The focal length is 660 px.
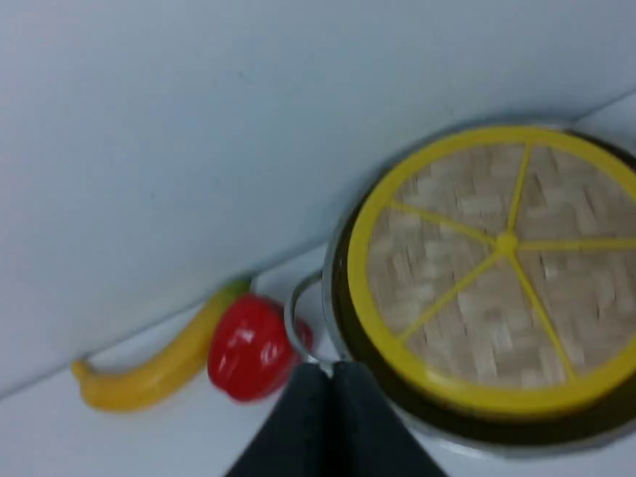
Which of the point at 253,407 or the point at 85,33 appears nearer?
the point at 85,33

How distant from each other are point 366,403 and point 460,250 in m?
0.358

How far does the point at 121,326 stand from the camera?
1.920 ft

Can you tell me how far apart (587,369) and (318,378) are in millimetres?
344

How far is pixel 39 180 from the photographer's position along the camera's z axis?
389 millimetres

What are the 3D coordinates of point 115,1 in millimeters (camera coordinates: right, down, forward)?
(-91, -107, 301)

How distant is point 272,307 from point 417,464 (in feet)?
1.405

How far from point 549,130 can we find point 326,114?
164mm

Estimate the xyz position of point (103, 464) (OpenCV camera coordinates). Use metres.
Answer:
(-0.182, 0.191, 0.558)

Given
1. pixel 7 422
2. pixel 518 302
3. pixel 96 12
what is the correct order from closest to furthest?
pixel 96 12
pixel 518 302
pixel 7 422

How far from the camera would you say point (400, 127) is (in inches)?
19.16

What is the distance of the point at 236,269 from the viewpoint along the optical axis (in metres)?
0.576

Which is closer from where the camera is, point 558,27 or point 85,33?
point 85,33

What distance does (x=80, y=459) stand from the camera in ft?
1.855

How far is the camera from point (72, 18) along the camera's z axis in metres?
0.299

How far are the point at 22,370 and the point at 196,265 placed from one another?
0.632ft

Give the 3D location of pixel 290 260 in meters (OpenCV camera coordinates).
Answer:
(-0.024, 0.020, 0.591)

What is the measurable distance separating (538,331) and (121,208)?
0.284m

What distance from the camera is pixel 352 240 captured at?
18.67 inches

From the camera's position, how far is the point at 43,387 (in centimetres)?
60.6

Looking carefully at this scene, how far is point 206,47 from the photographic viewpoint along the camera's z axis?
0.346m

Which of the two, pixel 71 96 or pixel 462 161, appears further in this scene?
pixel 462 161

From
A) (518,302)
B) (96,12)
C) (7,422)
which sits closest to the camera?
(96,12)
